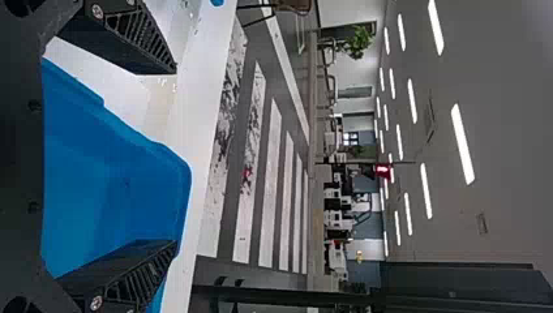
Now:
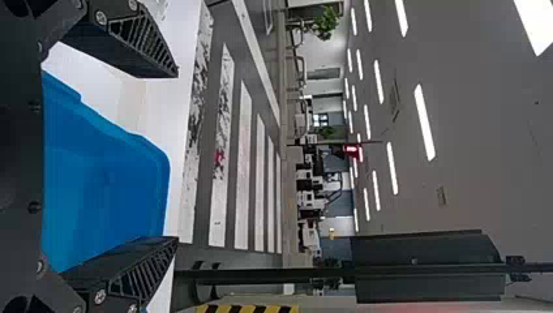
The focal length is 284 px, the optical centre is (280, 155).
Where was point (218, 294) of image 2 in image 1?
[239, 312]
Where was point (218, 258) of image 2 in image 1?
[241, 275]
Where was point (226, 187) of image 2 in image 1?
[252, 202]
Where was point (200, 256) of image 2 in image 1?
[223, 271]
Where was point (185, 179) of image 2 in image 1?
[212, 192]
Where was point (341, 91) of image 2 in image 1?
[372, 110]
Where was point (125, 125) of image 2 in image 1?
[148, 133]
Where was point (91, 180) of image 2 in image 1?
[112, 187]
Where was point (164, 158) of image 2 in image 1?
[186, 168]
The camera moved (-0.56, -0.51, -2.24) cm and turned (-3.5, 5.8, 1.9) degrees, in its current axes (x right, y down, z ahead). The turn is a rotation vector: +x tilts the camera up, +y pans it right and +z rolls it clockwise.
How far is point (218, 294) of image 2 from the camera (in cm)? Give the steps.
In image 1: (239, 312)
Lens distortion: small
Corrected for the turn = (239, 312) rotated by (3.5, -5.8, -1.9) degrees = (216, 294)
Disparity in x = 216 − 218 = -2 px, too small to triangulate
Depth ≈ 254.1 cm
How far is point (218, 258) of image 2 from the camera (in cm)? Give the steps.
In image 1: (241, 275)
Lens distortion: small
Corrected for the turn = (241, 275) rotated by (3.5, -5.8, -1.9) degrees = (216, 259)
Disparity in x = 216 − 218 = -2 px, too small to triangulate
Depth ≈ 267.5 cm
